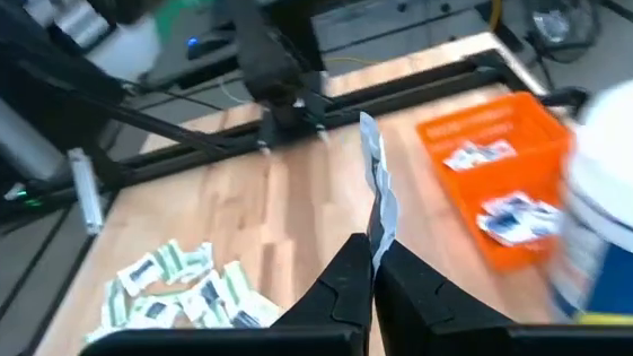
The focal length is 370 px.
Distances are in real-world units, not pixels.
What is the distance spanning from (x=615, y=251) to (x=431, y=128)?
12.35 inches

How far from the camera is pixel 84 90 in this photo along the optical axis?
0.612 m

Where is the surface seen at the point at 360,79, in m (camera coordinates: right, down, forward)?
(0.091, -0.199, 0.738)

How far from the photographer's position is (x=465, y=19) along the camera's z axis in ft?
8.333

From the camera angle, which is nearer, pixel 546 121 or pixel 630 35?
pixel 546 121

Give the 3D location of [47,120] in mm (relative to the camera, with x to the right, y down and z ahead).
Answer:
(-432, -93, 612)

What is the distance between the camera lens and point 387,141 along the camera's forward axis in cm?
57.4

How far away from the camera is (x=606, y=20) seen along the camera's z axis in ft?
6.564

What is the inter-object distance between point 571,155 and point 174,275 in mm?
485

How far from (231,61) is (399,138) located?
1.731 ft

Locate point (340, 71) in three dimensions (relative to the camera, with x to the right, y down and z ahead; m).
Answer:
(0.053, -0.228, 0.787)

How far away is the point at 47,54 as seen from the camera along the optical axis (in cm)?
60.4

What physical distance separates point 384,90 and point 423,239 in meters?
0.324

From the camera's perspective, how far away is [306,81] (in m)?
0.719

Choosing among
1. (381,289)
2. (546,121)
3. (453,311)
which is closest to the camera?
(453,311)

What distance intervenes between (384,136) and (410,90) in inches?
4.24

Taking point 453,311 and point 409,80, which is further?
point 409,80

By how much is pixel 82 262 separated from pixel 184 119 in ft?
1.245

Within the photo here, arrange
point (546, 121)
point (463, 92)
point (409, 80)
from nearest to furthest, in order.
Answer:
point (546, 121) < point (463, 92) < point (409, 80)

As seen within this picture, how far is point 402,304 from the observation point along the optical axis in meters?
0.069

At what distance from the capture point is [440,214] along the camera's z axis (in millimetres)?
442

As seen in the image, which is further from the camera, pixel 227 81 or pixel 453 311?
pixel 227 81

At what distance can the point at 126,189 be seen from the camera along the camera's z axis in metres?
0.722
